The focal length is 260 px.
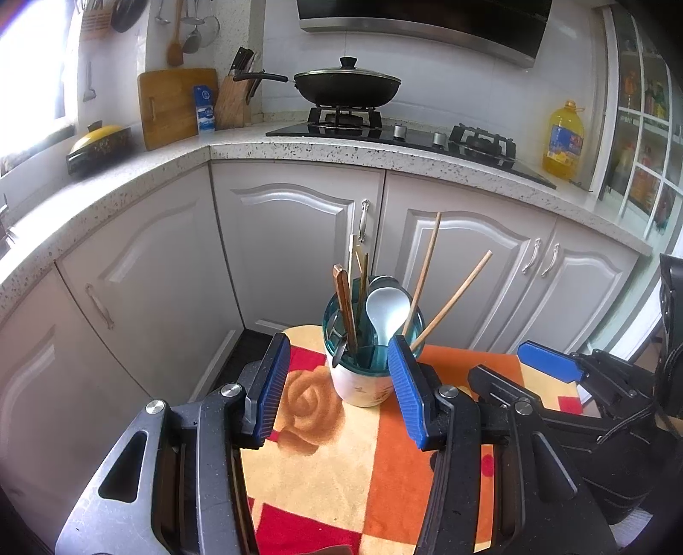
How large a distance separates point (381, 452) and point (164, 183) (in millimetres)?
631

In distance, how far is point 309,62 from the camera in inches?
31.66

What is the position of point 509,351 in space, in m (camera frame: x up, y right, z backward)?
(-0.255, 0.608, -0.764)

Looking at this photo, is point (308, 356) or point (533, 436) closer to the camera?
point (533, 436)

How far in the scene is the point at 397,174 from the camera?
0.52 meters

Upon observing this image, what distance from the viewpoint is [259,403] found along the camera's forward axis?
0.08 meters

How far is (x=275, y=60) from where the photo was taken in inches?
31.98

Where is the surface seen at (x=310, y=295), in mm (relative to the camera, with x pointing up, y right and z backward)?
(-49, -81, -794)

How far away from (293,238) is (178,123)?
605 millimetres

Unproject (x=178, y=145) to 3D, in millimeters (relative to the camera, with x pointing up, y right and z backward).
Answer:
(399, -475, -605)

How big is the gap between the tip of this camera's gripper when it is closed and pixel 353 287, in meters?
0.20

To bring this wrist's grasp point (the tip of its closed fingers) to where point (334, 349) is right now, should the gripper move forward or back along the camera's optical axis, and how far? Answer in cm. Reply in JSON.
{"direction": "forward", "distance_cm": 14.1}

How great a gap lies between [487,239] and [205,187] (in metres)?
0.72

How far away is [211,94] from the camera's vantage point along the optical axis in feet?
2.34

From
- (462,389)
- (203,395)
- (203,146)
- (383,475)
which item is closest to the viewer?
(383,475)

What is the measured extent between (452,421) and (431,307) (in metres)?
0.69

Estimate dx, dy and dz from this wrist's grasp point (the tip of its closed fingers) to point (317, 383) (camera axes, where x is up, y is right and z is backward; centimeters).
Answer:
(-11.8, -3.0, -23.6)

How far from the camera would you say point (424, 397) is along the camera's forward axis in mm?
78

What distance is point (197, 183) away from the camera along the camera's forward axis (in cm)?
56.6

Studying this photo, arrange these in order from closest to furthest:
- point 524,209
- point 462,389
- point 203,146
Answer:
point 462,389
point 524,209
point 203,146

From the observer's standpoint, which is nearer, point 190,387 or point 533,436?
point 533,436

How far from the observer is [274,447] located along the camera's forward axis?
0.929 ft

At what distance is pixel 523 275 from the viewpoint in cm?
58.1

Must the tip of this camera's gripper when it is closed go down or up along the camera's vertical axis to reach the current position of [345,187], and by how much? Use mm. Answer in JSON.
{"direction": "up", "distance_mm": 240}

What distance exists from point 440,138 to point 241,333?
941 millimetres

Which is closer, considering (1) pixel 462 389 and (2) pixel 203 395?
(1) pixel 462 389

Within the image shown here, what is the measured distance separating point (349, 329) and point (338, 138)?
47.6 cm
